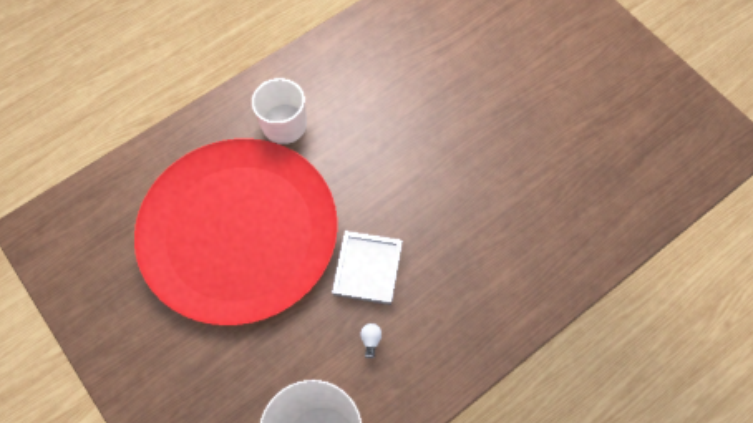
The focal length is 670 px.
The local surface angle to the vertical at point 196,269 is 90 degrees.
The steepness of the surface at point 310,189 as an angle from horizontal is 21 degrees.
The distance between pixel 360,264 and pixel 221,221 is 18.0 cm.
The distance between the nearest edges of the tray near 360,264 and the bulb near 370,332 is 2.9 cm.
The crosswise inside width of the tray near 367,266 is 6.0 cm.
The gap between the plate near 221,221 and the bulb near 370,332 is 7.5 cm.
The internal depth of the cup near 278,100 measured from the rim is 5.1 cm.
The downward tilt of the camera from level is 66 degrees.
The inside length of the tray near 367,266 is 6.8 cm.
